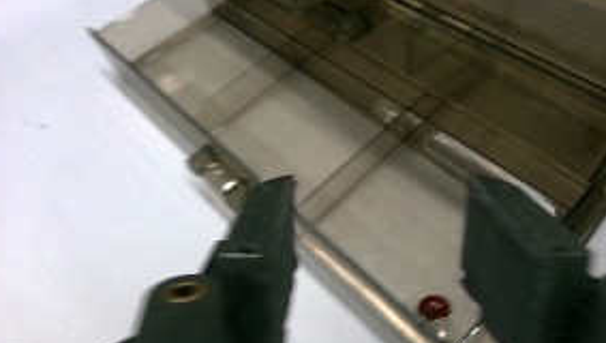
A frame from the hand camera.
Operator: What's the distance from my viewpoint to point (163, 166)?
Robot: 21.9 centimetres
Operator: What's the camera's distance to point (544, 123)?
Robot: 13.4 centimetres
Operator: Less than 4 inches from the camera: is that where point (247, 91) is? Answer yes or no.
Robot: No
